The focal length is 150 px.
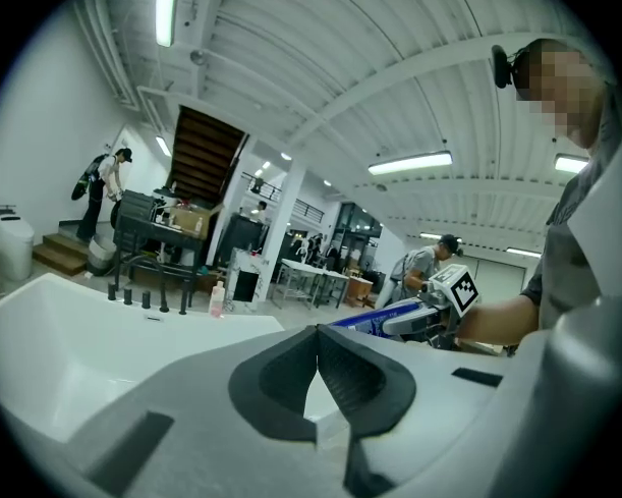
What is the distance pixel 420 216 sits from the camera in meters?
3.476

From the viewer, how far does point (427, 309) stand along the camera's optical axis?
0.700 ft

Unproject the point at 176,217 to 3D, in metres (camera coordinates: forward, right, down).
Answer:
(1.621, -1.769, -0.416)

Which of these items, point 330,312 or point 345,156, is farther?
point 330,312

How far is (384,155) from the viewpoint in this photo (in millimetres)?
2066

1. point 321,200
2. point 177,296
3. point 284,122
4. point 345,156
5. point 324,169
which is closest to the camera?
point 177,296

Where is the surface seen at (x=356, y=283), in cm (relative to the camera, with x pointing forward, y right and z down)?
(385.6, 119.2, 90.3)

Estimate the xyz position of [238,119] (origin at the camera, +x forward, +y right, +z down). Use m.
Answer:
(1.788, -1.094, -1.964)

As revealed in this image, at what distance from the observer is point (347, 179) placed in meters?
3.244

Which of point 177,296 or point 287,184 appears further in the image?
point 287,184

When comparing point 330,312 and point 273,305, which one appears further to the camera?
point 330,312

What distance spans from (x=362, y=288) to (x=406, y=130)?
3520 millimetres

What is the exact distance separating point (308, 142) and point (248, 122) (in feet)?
3.434

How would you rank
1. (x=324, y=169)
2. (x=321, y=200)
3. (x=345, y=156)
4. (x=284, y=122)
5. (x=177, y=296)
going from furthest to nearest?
(x=321, y=200), (x=324, y=169), (x=345, y=156), (x=284, y=122), (x=177, y=296)

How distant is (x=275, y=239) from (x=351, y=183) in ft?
7.374

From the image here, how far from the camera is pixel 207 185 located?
9.955 feet

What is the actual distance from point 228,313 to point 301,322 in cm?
109.4

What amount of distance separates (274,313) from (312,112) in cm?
283.3

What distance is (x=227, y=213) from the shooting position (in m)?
2.347

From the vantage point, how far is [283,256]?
3.052m

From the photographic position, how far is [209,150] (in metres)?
2.398

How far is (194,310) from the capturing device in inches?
59.12

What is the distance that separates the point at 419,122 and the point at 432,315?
2.183 m
